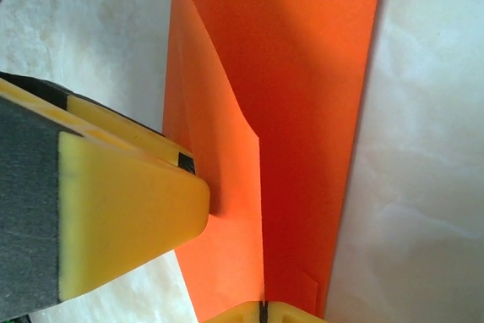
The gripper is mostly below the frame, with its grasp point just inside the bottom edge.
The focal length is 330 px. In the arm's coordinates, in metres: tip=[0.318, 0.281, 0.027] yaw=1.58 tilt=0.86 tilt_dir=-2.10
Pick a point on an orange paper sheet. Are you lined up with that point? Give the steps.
Orange paper sheet: pixel (267, 63)
Where the gripper would land if lowered vertically: (293, 307)
Offset right in the image: about -0.009 m
Offset up in the image: about 0.076 m
Image right, in the arm's axes = (cos(yaw), sin(yaw)) = (cos(1.58), sin(1.58)) = (-0.009, 1.000)
Image up, in the arm's axes = (-sin(yaw), cos(yaw)) = (-1.000, -0.009)
Move = offset right * image right + offset up * image up = -0.009 * (-0.009, 1.000) + 0.076 * (-1.000, -0.009) = (-0.076, -0.010) m
New position = tip + move = (0.318, 0.281) + (-0.076, -0.010) = (0.242, 0.271) m
Length of the move = sqrt((-0.076)^2 + (-0.010)^2) = 0.077 m
Lined up (within 0.02 m)? 0.077 >= 0.02, so no
